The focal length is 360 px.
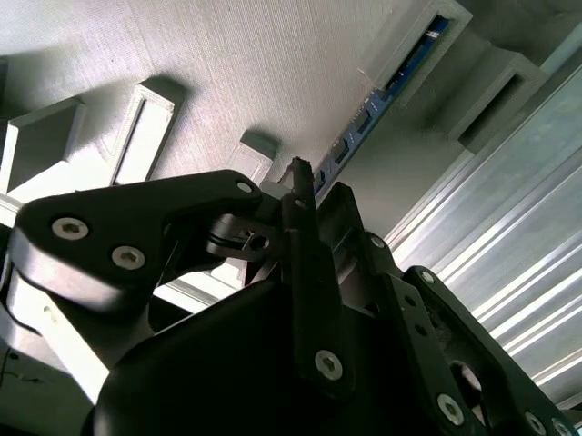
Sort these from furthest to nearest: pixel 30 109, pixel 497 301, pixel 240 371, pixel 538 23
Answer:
pixel 497 301 → pixel 30 109 → pixel 538 23 → pixel 240 371

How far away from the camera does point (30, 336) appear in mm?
79

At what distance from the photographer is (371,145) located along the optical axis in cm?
16.5

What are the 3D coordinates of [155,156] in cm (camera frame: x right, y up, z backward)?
(-6.2, 2.7, -16.6)

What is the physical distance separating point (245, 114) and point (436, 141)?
0.087m

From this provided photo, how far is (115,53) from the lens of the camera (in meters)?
0.150

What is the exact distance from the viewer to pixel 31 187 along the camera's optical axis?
0.636 ft

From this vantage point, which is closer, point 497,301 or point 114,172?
point 114,172

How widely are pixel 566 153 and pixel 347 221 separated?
0.118m

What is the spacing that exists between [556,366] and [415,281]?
0.203 metres

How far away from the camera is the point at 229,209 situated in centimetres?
10.6

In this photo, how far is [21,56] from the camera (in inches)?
6.03

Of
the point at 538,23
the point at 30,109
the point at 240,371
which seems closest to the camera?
the point at 240,371

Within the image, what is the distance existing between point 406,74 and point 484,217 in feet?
0.330

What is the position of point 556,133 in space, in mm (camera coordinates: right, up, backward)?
(122, 37, -163)

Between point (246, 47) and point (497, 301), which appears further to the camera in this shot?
point (497, 301)

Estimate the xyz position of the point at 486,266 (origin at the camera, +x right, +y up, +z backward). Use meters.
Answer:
(0.112, -0.029, -0.204)

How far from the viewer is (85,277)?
67mm

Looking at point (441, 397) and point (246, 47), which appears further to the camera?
point (246, 47)

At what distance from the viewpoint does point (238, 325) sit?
0.243ft

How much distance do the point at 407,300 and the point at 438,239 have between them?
11.0cm

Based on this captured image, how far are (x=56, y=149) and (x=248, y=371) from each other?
15.2 cm

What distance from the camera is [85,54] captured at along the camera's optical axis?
15.1 cm
